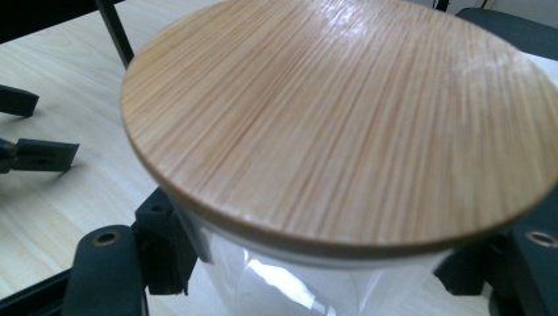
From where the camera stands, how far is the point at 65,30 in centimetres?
39.4

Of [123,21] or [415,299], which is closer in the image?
[415,299]

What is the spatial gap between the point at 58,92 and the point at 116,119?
3.48 inches

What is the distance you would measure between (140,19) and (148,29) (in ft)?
0.137

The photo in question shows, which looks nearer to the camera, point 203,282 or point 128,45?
point 203,282

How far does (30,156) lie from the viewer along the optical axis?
199 millimetres

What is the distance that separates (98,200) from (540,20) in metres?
1.659

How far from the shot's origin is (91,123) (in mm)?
274

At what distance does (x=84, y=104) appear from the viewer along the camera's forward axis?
29.3cm

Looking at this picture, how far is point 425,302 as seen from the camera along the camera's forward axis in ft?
0.576

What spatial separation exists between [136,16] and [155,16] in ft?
0.099

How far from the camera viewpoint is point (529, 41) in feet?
2.907

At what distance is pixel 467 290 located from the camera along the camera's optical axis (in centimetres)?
7.7

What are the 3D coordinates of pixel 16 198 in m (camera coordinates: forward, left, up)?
(0.215, 0.198, -0.031)

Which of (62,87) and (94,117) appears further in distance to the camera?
(62,87)

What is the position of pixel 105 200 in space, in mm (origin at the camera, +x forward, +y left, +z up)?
(216, 131, -33)

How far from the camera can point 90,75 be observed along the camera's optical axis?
32.6 cm
